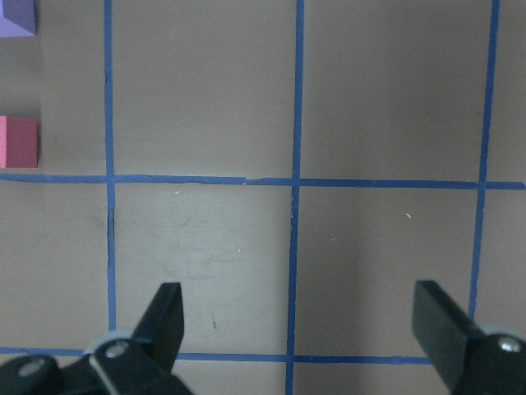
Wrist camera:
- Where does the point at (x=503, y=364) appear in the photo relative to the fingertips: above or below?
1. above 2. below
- 2. below
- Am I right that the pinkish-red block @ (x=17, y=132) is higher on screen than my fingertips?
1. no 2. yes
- 2. yes
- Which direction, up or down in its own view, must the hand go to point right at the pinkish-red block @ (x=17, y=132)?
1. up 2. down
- 1. up
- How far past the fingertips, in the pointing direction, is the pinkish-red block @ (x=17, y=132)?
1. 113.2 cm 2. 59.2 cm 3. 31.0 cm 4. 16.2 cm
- 3. 31.0 cm
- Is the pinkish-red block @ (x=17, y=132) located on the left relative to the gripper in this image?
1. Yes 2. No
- 1. Yes
